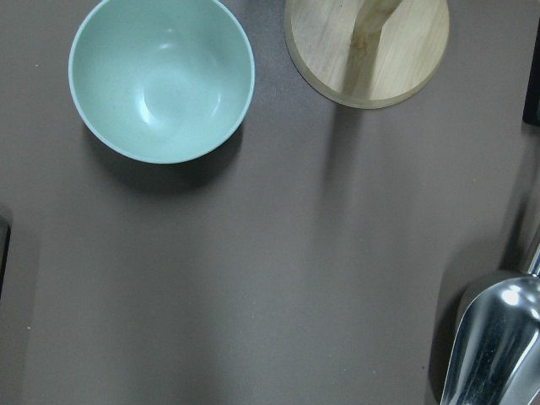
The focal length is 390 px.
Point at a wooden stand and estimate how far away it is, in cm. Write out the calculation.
Pixel: (366, 54)
Opposite edges: (290, 54), (442, 54)
Span in the image = 442 − 290 = 152 px
Actual span ≈ 13.5 cm
Distance from the camera = focal length × actual span ÷ span in the image = 390 × 13.5 ÷ 152 = 34.6 cm
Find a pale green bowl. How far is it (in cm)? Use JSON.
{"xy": [162, 69], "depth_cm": 33.0}
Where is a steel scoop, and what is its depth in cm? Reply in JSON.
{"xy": [494, 367], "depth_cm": 33.5}
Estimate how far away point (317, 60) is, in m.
0.339
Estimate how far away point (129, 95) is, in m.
0.325
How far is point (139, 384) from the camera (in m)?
0.336
